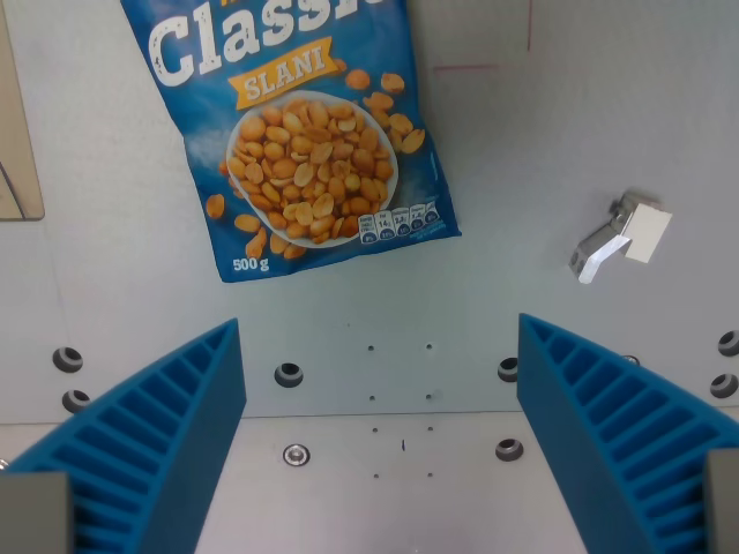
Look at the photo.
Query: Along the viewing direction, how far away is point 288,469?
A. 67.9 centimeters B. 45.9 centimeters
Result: B
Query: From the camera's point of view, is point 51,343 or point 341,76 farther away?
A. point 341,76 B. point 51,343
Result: B
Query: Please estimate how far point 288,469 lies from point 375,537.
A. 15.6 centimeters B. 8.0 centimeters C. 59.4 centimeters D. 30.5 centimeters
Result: B
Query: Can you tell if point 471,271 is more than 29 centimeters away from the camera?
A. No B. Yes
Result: B
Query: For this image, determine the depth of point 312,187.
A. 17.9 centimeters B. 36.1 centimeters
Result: B
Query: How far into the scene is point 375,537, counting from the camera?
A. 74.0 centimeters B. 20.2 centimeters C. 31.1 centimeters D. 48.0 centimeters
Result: D
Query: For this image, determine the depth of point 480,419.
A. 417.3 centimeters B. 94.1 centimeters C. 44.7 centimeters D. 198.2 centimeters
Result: C
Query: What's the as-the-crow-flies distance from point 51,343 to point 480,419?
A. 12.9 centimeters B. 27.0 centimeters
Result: B
